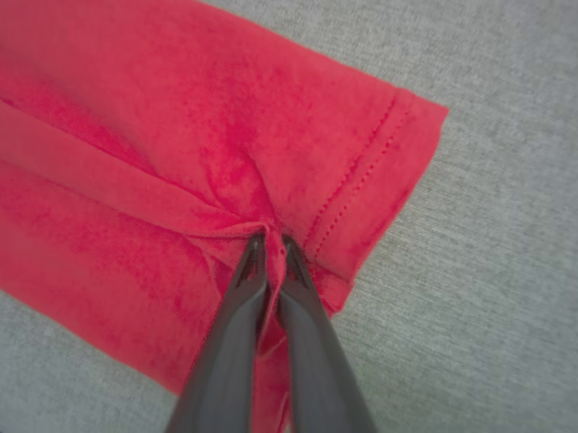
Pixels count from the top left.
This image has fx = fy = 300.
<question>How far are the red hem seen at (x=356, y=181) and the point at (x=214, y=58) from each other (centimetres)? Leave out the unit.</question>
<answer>6.7</answer>
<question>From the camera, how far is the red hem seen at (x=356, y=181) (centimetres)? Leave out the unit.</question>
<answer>9.6</answer>
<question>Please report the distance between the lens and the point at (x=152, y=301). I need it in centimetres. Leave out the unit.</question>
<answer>10.4</answer>
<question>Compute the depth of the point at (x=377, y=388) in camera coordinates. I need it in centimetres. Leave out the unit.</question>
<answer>10.1</answer>
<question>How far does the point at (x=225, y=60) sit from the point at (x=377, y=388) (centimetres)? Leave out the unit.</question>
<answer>12.4</answer>
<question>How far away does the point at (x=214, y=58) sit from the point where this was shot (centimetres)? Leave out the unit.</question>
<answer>10.4</answer>
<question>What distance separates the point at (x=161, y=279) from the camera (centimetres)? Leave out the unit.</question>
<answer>10.5</answer>
